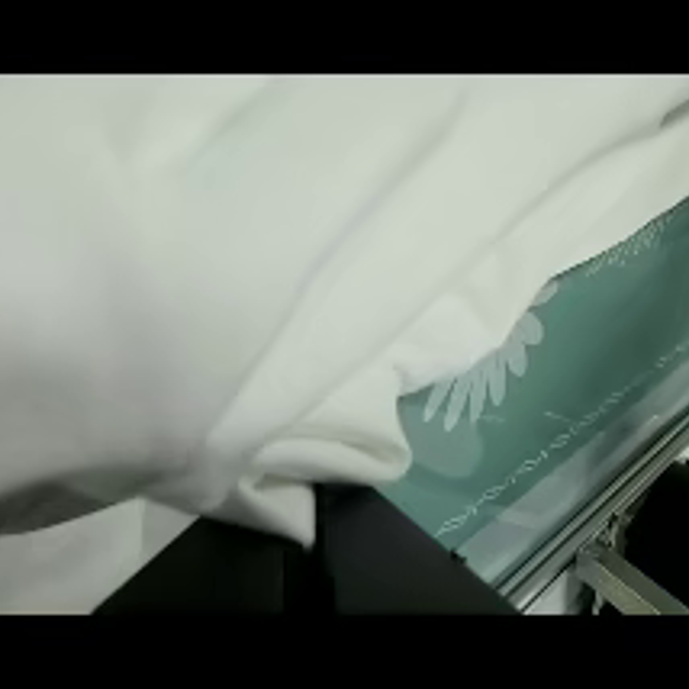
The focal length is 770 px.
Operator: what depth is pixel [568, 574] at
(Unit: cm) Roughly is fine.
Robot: Approx. 49 centimetres.
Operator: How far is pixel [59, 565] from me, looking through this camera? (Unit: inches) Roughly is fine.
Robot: Approx. 8 inches.
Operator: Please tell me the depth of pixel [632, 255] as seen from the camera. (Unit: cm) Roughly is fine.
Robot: Approx. 44 centimetres.
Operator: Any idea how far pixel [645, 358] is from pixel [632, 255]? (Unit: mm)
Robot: Approx. 94 millimetres.
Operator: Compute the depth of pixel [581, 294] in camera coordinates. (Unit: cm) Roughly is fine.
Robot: Approx. 40 centimetres.
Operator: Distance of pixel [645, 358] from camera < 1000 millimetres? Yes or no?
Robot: Yes.
